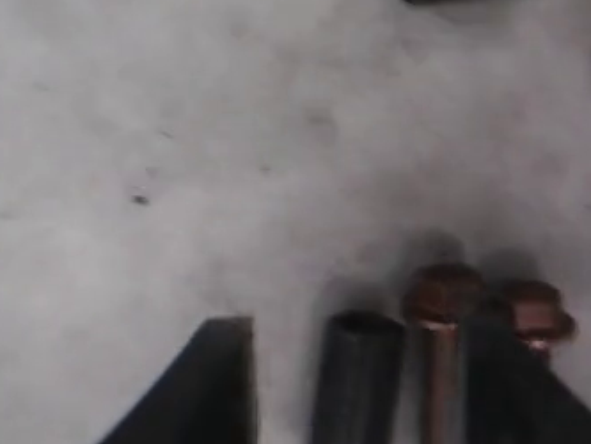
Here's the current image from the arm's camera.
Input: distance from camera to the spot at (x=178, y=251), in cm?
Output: 18.6 centimeters
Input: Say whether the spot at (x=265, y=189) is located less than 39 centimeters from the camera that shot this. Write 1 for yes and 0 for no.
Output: 1
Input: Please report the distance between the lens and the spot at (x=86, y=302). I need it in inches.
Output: 7.3 inches
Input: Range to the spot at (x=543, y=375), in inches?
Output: 3.8 inches
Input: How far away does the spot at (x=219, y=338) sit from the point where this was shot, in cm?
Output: 10.9 centimeters
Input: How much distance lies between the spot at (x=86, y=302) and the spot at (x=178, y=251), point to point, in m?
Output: 0.021 meters
